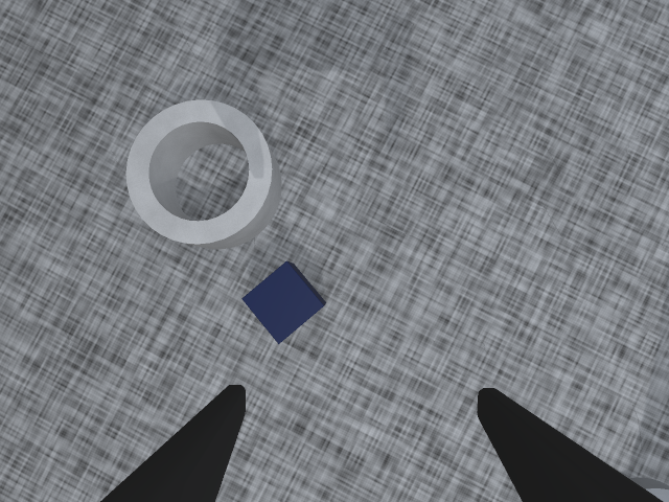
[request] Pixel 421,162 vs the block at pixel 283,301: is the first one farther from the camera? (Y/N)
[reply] Y
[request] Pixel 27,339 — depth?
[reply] 34 cm from the camera.
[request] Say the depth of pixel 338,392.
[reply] Close to 33 cm.
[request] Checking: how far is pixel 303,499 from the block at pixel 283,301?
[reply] They're about 17 cm apart.
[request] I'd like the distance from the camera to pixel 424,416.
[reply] Estimated at 33 cm.
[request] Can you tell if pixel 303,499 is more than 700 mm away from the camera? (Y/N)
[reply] N
